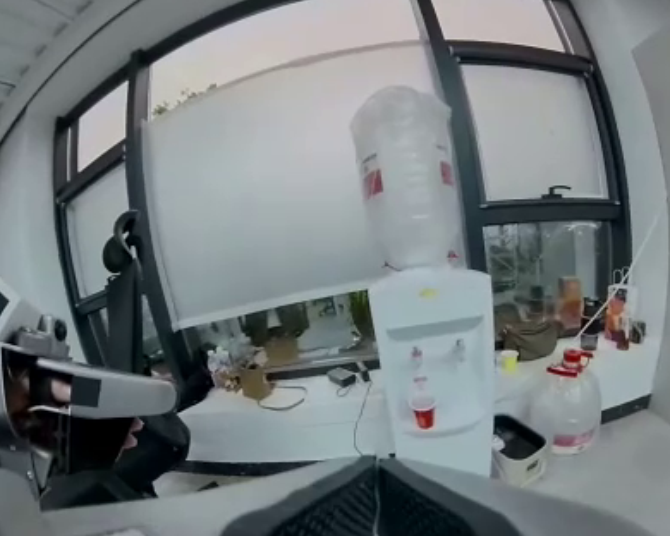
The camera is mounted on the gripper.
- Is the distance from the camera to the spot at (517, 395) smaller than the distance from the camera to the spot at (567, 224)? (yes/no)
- Yes.
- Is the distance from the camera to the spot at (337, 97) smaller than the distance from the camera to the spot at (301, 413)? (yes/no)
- No.
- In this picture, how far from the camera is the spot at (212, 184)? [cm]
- Roughly 138.9 centimeters.
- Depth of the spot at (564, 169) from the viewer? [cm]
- Around 106.3 centimeters.
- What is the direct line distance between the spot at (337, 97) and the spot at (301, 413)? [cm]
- About 149.4 centimeters, straight-line.
